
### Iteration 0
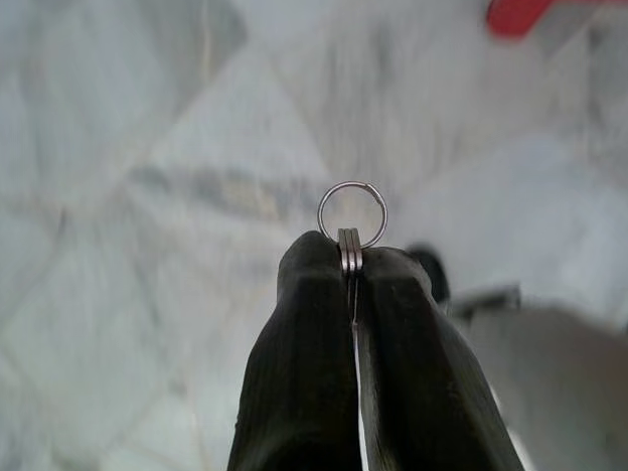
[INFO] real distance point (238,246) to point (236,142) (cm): 18.1

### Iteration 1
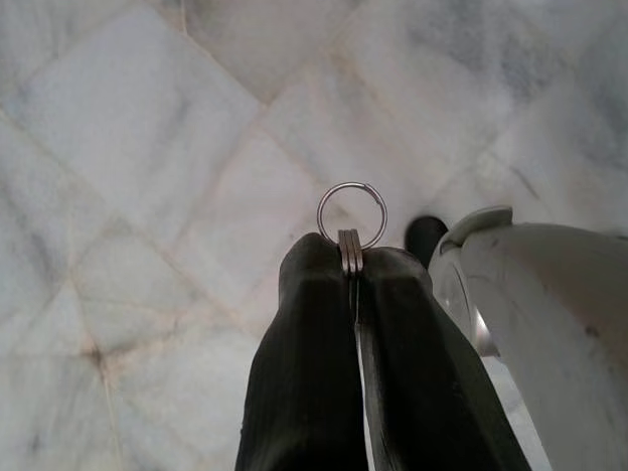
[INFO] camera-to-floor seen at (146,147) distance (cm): 65.3
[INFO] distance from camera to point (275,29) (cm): 62.3

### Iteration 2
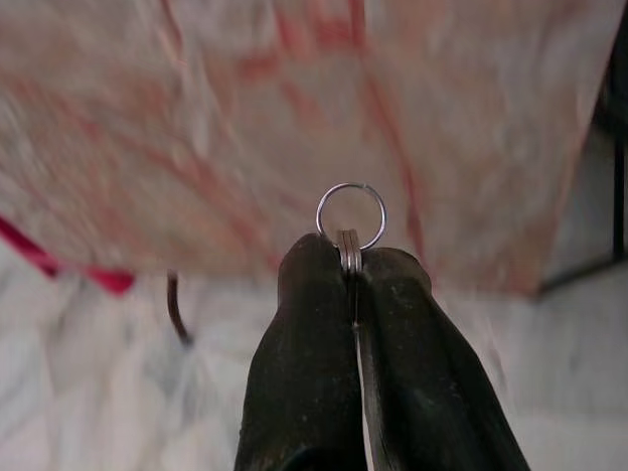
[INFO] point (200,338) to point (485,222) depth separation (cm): 51.6
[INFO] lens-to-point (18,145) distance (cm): 54.8
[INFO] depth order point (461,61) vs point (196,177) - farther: point (196,177)

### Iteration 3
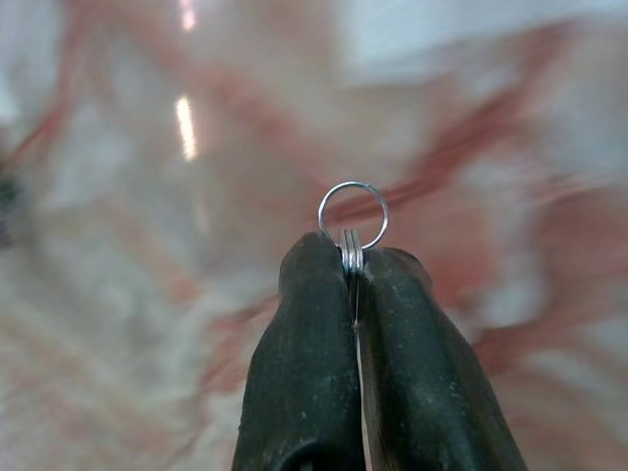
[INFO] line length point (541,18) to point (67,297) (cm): 36.2
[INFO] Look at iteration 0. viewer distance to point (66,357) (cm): 76.6

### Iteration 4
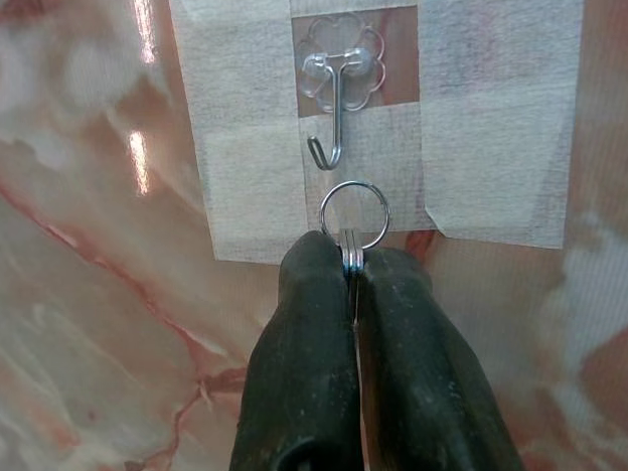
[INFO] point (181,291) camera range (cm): 14.5
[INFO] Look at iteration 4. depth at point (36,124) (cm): 13.5
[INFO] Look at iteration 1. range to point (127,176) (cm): 66.0

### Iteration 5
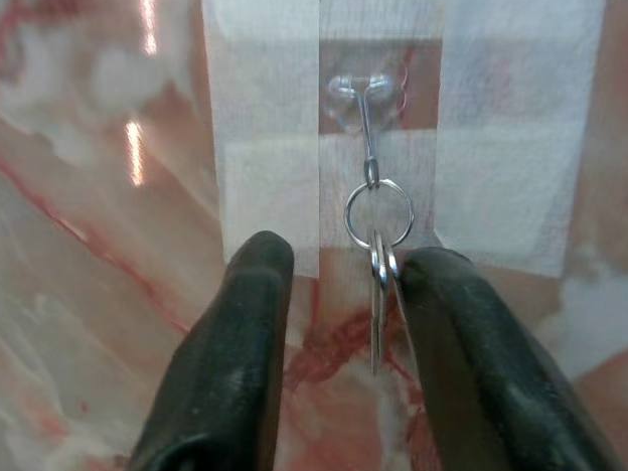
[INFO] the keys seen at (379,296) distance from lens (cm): 12.3
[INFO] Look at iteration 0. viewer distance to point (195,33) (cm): 74.3
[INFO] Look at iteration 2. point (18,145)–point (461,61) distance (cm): 56.2
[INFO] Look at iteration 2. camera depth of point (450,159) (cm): 37.5
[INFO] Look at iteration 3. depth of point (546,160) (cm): 15.4
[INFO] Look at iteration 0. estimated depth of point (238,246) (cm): 70.6
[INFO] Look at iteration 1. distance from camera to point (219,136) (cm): 64.0
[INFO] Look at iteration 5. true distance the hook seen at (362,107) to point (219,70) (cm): 4.2
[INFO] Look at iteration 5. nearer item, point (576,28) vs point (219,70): point (576,28)
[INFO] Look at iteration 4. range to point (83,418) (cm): 19.5
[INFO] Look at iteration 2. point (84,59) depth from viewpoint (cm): 39.5
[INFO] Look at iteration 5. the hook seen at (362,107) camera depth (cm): 10.6
